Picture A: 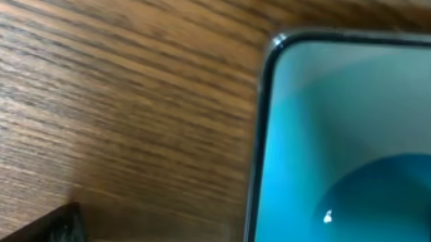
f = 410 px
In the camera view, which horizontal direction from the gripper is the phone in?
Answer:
right
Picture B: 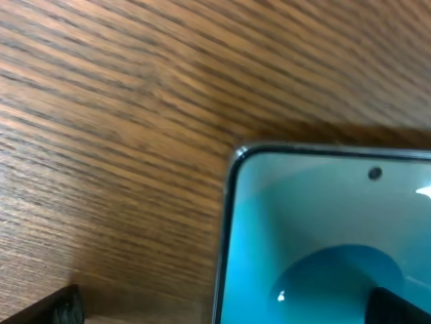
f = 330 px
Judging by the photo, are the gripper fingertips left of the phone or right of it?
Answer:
left
